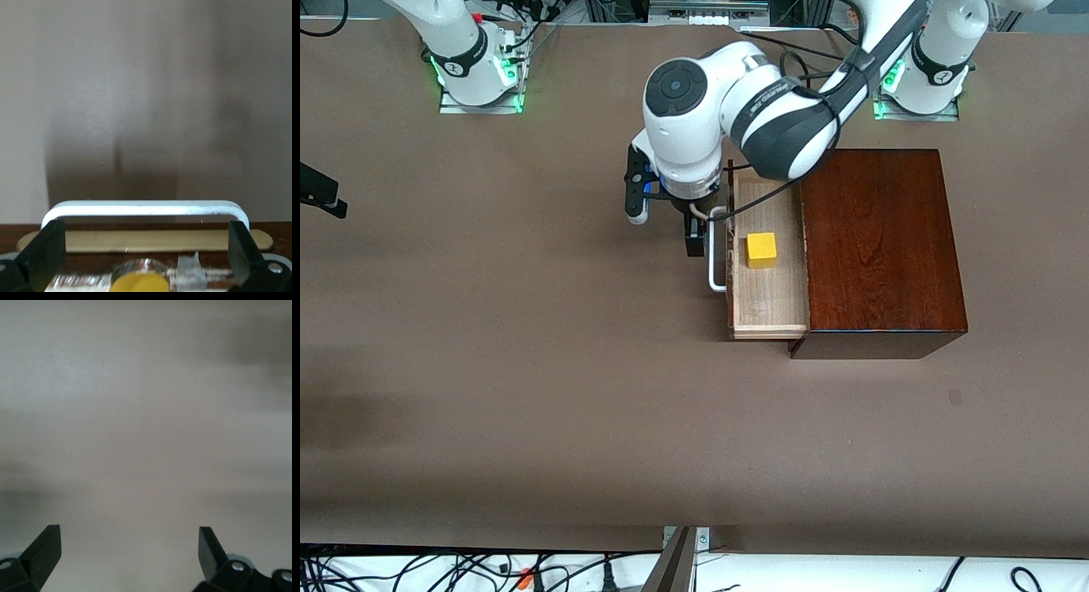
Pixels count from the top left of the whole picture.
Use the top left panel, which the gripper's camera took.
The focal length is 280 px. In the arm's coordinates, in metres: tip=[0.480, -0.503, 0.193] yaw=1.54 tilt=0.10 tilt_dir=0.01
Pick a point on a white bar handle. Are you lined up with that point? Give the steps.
White bar handle: pixel (146, 209)
Spot straight below the gripper: (156, 142)
Gap right in the picture ≈ -0.005 m
Gap up in the picture ≈ -0.018 m
Picture right, in the arm's axes = (cos(yaw), sin(yaw)) = (cos(1.54), sin(1.54)) = (0.031, 1.000)
Picture up, in the arm's axes = (-sin(yaw), cos(yaw)) = (-1.000, 0.031)
Move = gap right · picture right + gap up · picture up = -0.005 · (0.031, 1.000) + (-0.018) · (-1.000, 0.031) = (0.018, -0.006) m
New position = tip + move = (0.480, -0.503) + (0.018, -0.006) = (0.498, -0.509) m
Distance to move = √(0.018² + (-0.006)²) = 0.019 m
Lined up (within 0.02 m)? 0.019 < 0.02, so yes
